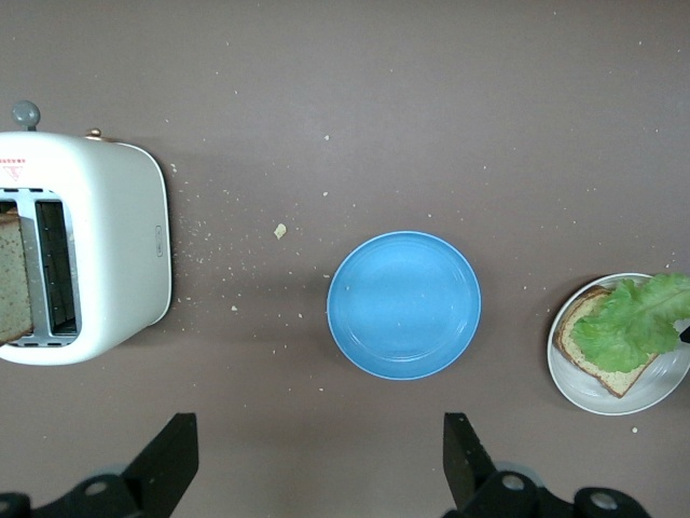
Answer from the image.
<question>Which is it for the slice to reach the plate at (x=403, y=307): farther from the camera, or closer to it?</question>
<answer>farther</answer>
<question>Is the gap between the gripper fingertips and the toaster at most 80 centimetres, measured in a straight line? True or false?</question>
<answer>true</answer>
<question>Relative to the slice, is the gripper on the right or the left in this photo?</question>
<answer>right</answer>
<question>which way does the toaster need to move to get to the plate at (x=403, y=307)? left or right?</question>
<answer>right</answer>
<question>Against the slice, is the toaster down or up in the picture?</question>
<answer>up</answer>
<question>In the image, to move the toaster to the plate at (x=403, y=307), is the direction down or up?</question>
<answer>down</answer>
